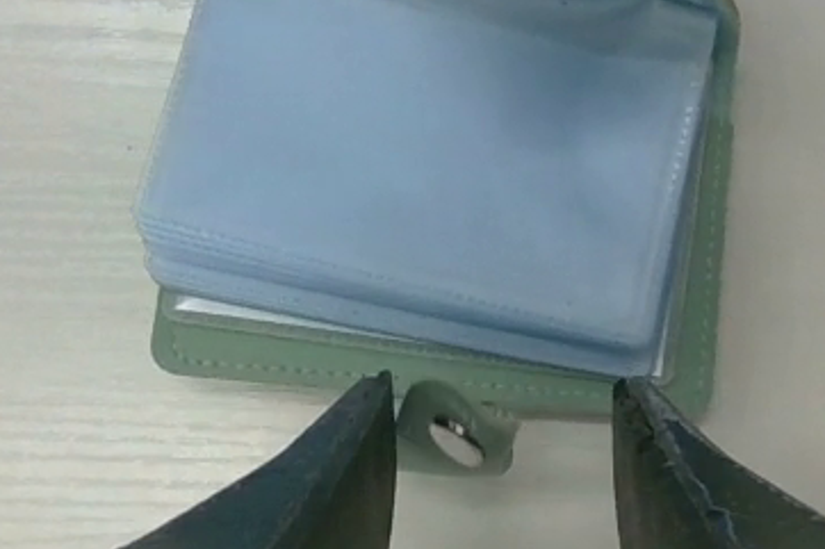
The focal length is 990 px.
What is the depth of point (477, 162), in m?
0.173
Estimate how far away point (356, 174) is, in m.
0.172
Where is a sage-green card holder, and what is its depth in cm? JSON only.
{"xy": [434, 206], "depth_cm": 17.2}
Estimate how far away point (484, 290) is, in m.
0.170
